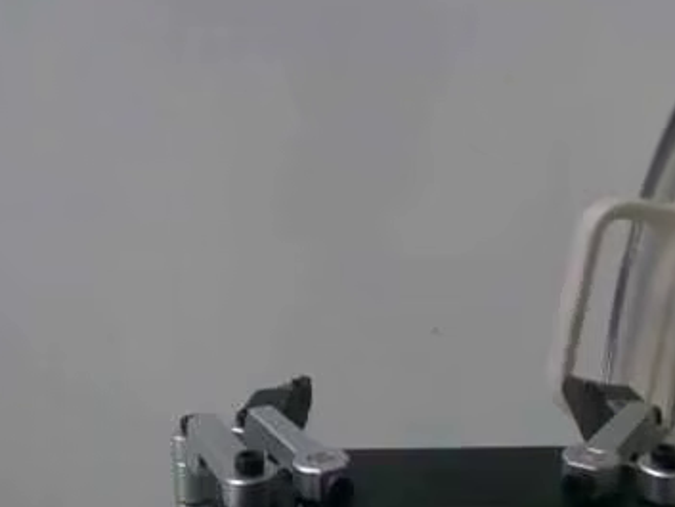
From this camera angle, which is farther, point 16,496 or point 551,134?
point 16,496

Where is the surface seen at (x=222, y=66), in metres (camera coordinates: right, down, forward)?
(-0.100, -0.166, 0.567)

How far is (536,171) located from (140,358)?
1.281ft

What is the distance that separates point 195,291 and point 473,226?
25.3 cm

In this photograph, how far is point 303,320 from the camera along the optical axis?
1.861ft

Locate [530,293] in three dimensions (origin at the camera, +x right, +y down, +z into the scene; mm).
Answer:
(170, 35, 538)

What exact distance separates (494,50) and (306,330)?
0.296 meters

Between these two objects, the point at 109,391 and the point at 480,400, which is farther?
the point at 109,391

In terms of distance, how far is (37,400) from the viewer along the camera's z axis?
1.967 feet

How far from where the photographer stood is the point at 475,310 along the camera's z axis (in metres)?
0.546

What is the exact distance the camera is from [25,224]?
1.942ft

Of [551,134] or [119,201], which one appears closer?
[551,134]

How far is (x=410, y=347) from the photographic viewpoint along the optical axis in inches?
21.86

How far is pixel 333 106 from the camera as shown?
1.827ft

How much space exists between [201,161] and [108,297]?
148 mm

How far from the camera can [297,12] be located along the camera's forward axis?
55.8 centimetres

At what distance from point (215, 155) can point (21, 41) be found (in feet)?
0.657

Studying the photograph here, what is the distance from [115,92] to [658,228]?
19.48 inches

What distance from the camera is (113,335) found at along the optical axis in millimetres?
589

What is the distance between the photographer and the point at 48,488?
23.66 inches

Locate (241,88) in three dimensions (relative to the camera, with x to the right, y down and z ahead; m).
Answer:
(-0.083, -0.146, 0.566)
